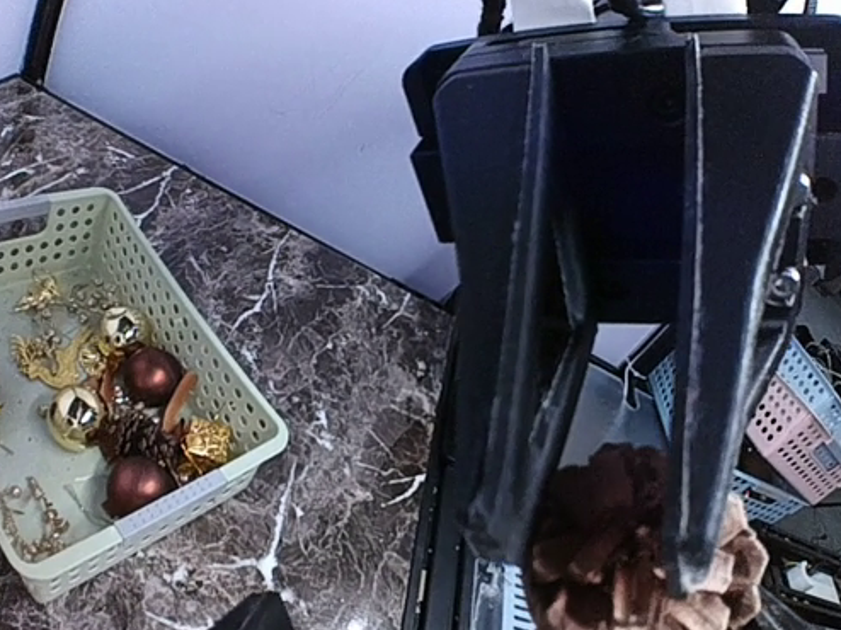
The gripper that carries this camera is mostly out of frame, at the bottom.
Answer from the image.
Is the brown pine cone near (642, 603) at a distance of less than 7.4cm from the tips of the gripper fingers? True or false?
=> True.
